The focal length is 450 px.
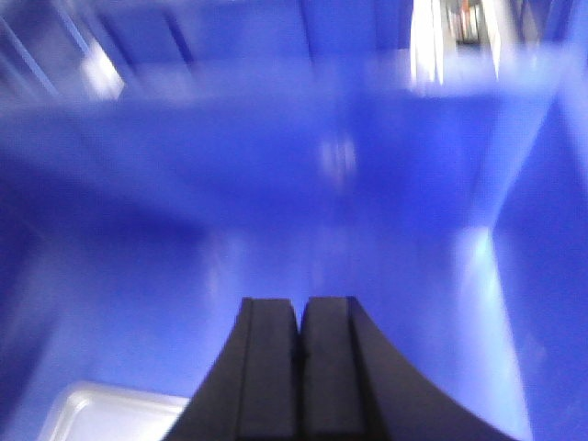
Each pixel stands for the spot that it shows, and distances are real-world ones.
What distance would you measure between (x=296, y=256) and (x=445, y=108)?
19.9 centimetres

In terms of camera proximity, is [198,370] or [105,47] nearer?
[198,370]

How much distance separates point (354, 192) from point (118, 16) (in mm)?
342

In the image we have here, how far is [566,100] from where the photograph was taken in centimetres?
26.1

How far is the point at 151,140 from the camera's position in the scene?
346mm

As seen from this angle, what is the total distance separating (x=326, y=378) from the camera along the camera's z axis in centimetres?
8.5

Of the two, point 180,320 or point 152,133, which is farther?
point 180,320

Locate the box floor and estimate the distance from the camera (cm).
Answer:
(277,184), 38.3 cm

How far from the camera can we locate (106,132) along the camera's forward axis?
349mm

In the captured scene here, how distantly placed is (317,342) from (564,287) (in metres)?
0.24

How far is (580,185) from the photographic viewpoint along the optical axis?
24.9 centimetres

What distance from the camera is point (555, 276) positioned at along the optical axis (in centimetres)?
28.5

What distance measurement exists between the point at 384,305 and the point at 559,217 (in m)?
0.16

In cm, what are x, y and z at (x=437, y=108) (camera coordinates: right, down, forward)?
(9.0, -6.0, 28.6)

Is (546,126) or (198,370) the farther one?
(198,370)

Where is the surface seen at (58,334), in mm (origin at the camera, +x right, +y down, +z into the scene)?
(-224, 124, 437)

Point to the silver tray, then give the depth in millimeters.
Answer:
(111, 416), 363 millimeters

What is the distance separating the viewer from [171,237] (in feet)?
1.54

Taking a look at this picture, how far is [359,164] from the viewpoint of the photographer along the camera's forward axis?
34.9 cm
